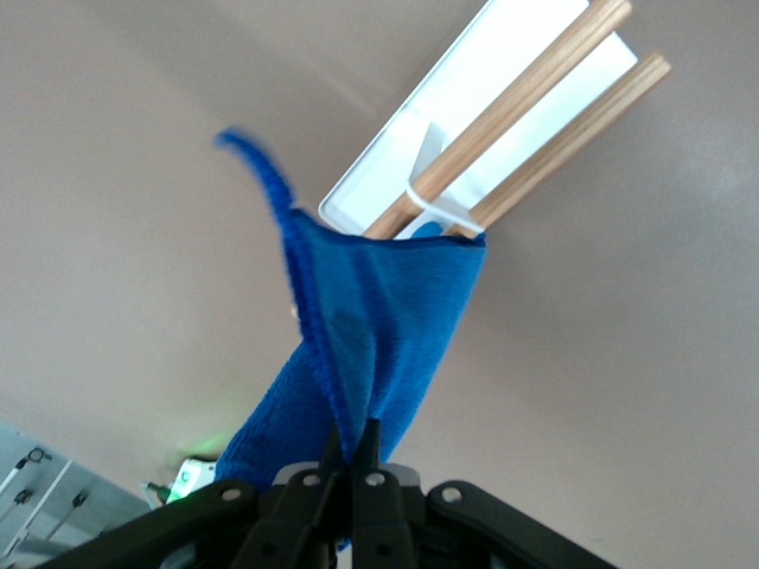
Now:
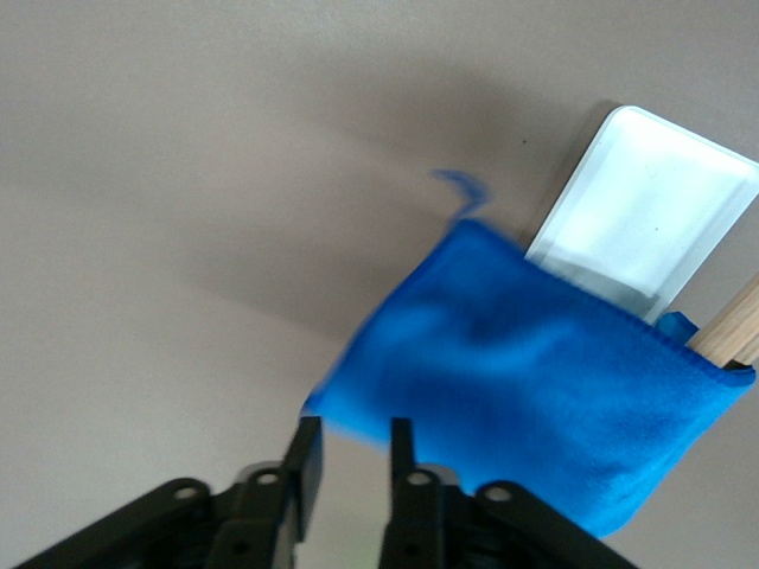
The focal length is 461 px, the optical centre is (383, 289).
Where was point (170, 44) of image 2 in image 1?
out of view
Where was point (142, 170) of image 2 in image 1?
out of view
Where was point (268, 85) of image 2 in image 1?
out of view
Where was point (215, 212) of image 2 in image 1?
out of view
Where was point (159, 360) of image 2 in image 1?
[70, 82]
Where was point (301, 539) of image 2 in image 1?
on the gripper
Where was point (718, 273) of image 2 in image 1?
[578, 166]
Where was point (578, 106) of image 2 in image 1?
out of view
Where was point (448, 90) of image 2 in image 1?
out of view
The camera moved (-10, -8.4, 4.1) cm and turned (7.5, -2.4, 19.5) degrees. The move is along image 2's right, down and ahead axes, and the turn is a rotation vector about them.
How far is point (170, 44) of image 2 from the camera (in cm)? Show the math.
In image 1: out of view, so can't triangulate
Depth ≈ 25.6 cm
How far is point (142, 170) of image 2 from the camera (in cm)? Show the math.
In image 1: out of view, so can't triangulate
Depth ≈ 29.0 cm
